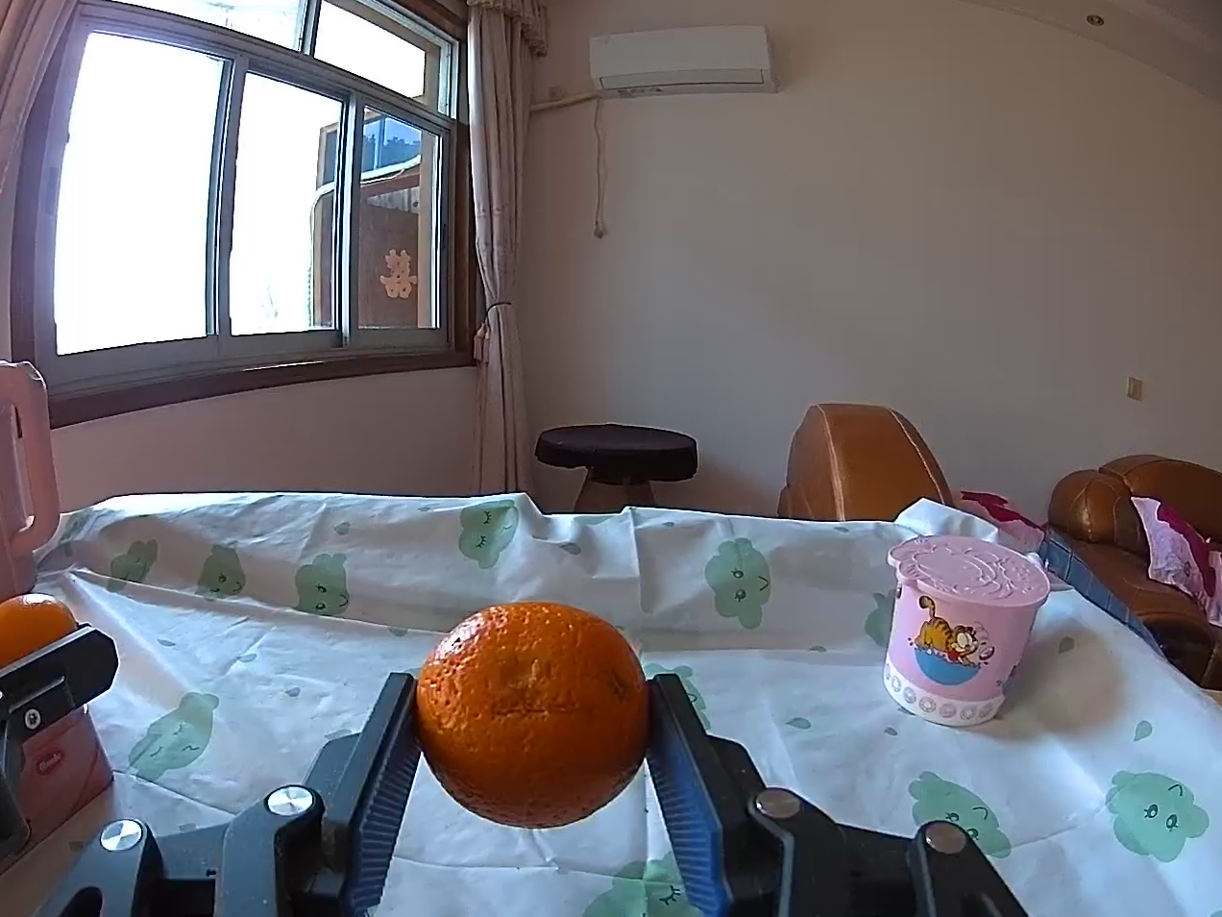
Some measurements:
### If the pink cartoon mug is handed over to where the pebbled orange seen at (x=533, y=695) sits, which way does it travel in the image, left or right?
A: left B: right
A

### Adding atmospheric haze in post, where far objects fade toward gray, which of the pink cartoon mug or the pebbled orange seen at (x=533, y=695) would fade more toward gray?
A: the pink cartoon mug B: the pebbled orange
A

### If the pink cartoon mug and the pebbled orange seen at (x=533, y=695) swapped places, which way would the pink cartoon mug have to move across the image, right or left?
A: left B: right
A

